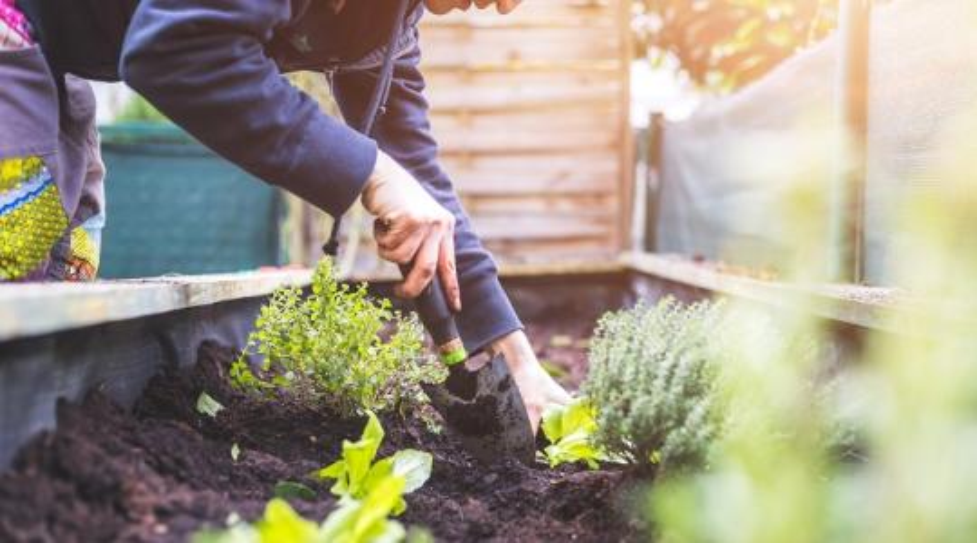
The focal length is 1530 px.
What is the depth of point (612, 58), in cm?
409.0
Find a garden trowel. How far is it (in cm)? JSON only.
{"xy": [474, 391], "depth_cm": 174.1}
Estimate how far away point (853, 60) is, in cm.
229.9
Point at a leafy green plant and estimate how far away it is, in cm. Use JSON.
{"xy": [339, 350], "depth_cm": 166.5}
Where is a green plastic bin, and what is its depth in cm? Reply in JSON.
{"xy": [181, 207], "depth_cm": 362.6}
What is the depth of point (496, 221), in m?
4.073
